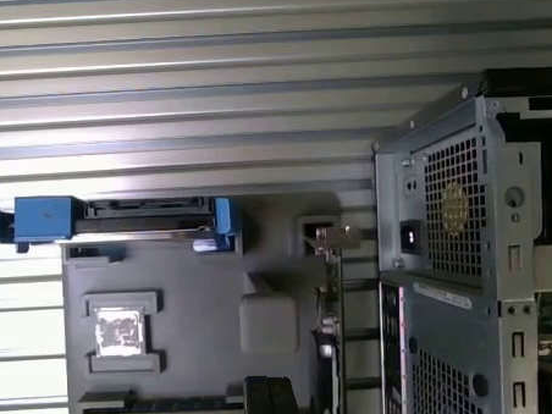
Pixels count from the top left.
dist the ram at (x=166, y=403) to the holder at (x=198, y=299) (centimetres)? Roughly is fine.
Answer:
Just about 8 centimetres.
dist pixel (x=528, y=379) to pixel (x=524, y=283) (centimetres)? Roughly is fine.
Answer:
Just about 4 centimetres.
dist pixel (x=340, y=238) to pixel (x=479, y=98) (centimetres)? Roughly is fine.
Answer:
Just about 9 centimetres.
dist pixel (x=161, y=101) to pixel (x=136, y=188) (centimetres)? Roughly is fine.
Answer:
Just about 7 centimetres.
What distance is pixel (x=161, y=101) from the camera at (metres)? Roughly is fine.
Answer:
Looks like 0.38 metres.
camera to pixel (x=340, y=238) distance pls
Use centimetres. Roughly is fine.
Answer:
The camera is 26 centimetres from pixel (x=340, y=238).
